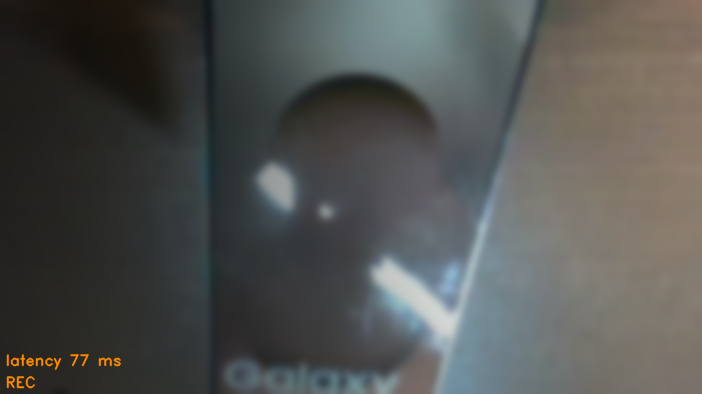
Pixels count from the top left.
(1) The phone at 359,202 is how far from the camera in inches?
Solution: 5.7in.
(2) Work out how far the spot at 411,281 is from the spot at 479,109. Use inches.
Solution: 2.1in.
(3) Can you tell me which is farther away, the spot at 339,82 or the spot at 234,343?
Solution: The spot at 234,343.
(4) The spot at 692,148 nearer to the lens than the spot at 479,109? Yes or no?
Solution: No.
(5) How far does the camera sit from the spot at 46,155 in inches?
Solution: 5.6in.
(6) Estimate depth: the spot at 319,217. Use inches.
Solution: 5.7in.
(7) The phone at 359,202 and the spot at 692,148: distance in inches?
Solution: 3.9in.
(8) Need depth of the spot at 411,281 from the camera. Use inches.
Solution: 6.2in.
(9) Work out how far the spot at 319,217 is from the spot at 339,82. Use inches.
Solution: 1.4in.
